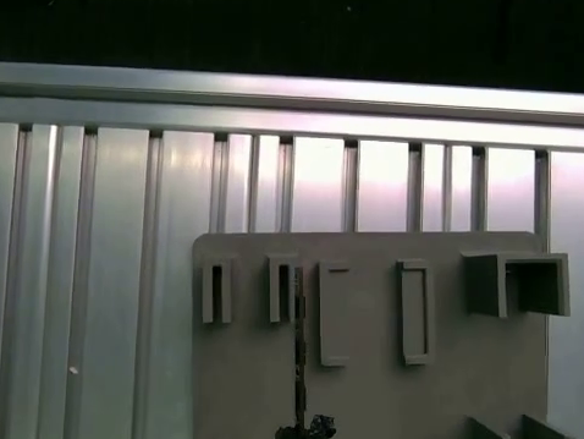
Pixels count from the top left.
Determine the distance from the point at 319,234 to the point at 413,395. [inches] 4.3 in
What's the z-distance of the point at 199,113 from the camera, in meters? 0.295 m
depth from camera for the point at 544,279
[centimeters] 26.5 cm
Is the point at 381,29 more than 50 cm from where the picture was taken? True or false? true
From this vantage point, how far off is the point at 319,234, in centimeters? 28.5 cm
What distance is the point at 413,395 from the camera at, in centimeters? 27.9 cm
